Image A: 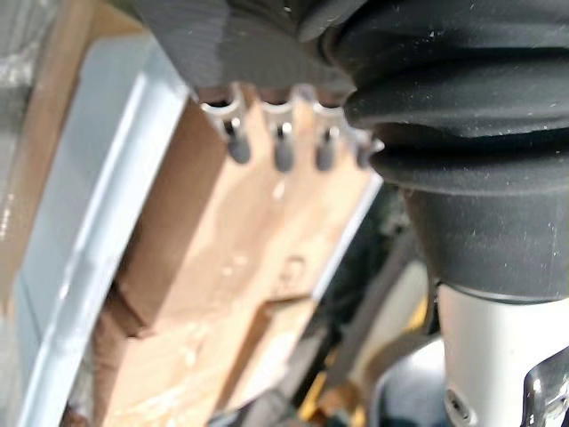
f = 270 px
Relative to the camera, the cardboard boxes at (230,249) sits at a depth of 27.4 cm.
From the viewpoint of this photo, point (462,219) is 6.1 cm away.
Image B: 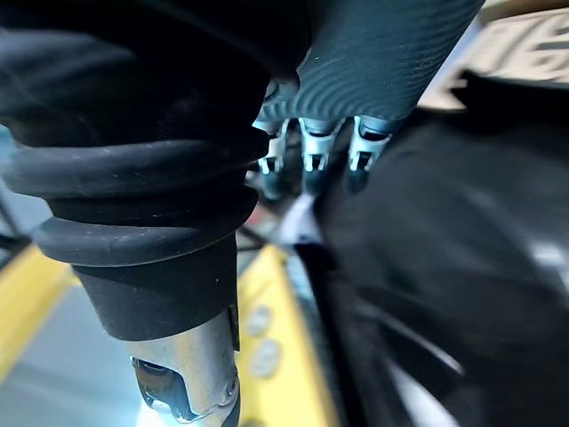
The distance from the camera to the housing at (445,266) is 15.1 cm.
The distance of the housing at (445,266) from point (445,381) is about 5.9 cm.
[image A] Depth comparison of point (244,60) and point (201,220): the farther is point (201,220).
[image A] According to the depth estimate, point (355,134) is 14.4 cm from the camera.
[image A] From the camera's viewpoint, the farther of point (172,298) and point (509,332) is point (172,298).
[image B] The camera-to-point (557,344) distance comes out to 10.5 cm.
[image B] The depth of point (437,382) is 12.4 cm.
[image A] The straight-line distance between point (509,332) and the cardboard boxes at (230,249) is 23.8 cm.
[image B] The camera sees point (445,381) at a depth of 12.3 cm.
